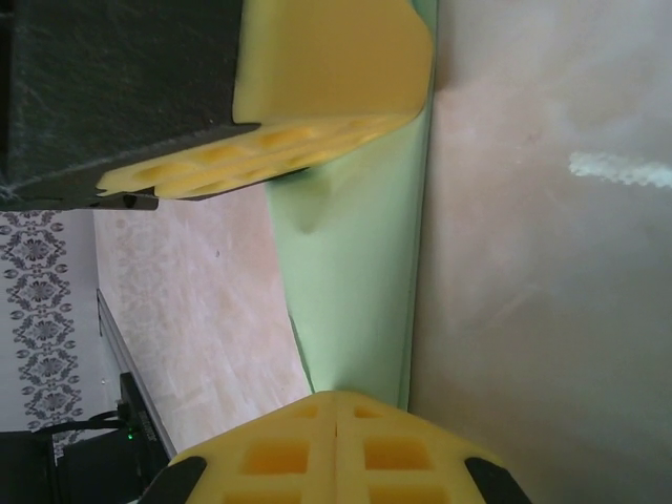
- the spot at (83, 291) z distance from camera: 0.570 m
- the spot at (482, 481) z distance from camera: 0.057 m
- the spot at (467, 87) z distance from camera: 0.079 m
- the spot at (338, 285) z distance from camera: 0.115 m
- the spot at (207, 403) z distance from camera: 0.228 m
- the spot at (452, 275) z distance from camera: 0.086 m
